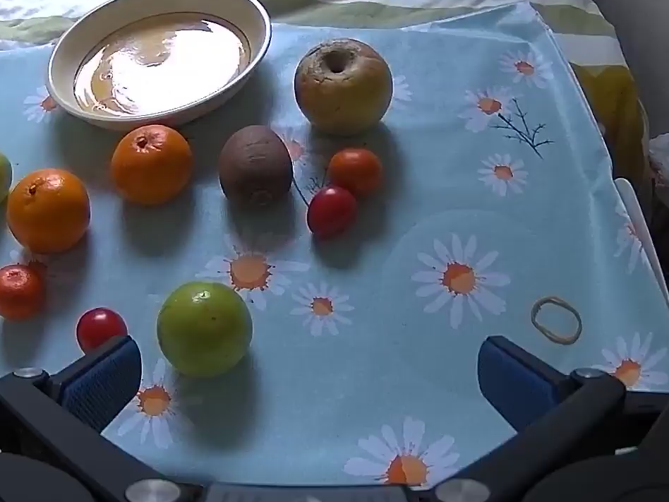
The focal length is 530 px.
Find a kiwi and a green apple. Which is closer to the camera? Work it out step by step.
Kiwi: pixel (254, 165), depth ≈ 34.0 cm
Green apple: pixel (202, 318), depth ≈ 26.7 cm
Compare the depths: 26.7 < 34.0
Closer to the camera: green apple
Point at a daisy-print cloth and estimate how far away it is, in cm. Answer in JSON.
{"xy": [497, 210], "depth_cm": 35.9}
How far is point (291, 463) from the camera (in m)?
0.263
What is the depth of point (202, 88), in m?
0.424
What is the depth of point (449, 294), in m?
0.322
